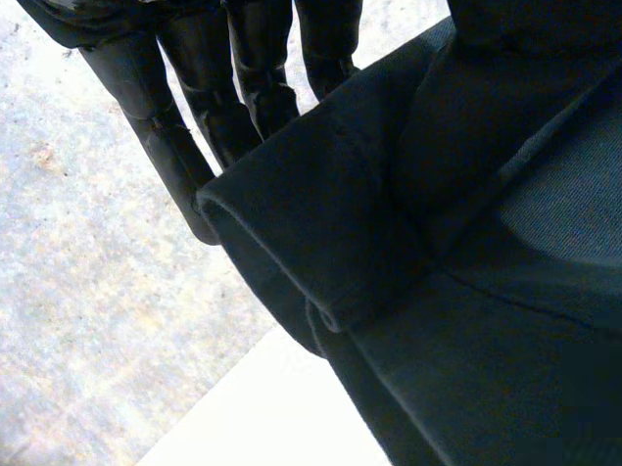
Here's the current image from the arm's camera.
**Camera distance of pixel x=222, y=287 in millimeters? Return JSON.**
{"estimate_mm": 607}

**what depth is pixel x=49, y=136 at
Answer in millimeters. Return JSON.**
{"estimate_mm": 510}

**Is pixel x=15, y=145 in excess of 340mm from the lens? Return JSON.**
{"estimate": true}

